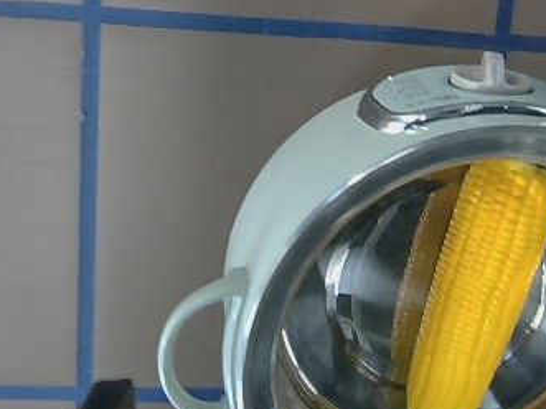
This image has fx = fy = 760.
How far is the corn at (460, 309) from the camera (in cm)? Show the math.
True size ≈ 4.5 cm
Edge pixels: (428, 299), (514, 328)
Size in the image = √((514 − 428)² + (328 − 299)²) = 91 px
Distance = focal length × true size ÷ size in the image = 760 × 4.5 ÷ 91 = 37.6 cm
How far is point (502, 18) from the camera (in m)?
0.45
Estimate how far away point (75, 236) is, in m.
0.45
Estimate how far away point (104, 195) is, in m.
0.45
